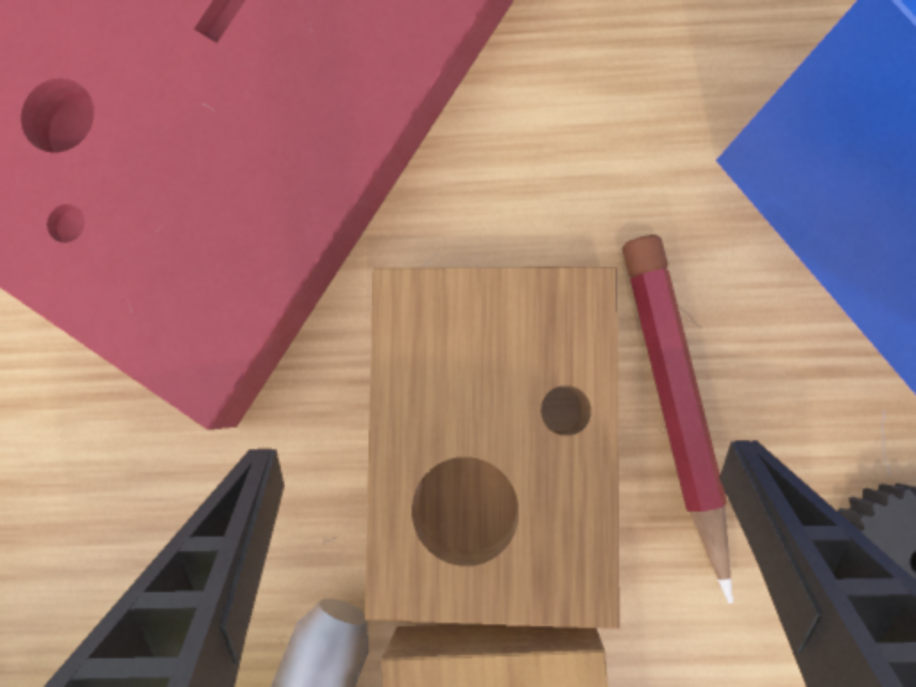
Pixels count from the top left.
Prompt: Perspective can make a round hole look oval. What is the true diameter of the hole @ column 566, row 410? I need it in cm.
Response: around 1.2 cm

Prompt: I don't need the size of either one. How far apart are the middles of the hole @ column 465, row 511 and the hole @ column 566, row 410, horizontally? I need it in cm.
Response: around 3.3 cm

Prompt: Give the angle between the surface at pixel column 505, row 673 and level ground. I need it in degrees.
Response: around 0°

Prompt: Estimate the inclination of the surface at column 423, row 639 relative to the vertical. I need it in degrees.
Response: around 0°

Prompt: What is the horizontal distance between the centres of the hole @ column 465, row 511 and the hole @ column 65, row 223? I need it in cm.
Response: around 12.4 cm

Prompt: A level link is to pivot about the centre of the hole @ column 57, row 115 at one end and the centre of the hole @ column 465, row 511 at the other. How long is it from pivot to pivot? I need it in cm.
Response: around 14.5 cm

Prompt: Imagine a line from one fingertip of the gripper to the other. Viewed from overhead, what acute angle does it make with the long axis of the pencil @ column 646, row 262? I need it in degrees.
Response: around 79°

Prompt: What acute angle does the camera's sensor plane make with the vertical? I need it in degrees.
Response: around 84°

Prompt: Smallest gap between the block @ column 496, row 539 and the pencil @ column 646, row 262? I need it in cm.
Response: around 0.5 cm

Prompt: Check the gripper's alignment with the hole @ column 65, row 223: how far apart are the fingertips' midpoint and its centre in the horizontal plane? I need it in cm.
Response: around 12.5 cm

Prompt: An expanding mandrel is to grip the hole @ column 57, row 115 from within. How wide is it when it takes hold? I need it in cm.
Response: around 2.0 cm

